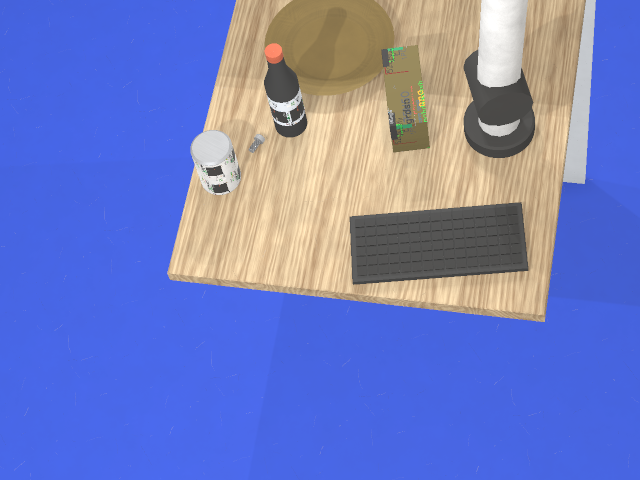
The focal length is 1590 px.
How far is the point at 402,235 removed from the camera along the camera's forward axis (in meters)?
2.748

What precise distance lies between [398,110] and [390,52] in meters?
0.126

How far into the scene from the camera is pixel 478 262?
2709 millimetres

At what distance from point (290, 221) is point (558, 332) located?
1.085 m

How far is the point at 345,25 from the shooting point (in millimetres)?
2993

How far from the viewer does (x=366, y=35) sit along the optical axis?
2.975m

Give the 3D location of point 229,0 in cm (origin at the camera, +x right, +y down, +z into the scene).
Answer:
(-24.3, -64.2, 424.8)

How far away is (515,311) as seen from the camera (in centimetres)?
267.3

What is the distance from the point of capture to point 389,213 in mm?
2775

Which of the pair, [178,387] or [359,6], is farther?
[178,387]

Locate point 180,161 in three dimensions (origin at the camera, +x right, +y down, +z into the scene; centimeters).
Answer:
(-35.4, -19.9, 402.1)

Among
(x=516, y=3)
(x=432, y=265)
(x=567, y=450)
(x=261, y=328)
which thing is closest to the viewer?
(x=516, y=3)

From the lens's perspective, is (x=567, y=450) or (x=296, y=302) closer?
(x=567, y=450)

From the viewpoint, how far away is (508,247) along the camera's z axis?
2713 millimetres

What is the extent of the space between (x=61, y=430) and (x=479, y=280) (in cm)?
137.7

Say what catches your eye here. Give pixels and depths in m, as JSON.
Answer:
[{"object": "box", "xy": [405, 98], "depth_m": 2.796}, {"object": "can", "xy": [215, 162], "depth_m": 2.755}]

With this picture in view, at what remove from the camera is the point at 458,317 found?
3722 millimetres

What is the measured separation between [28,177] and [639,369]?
5.261ft
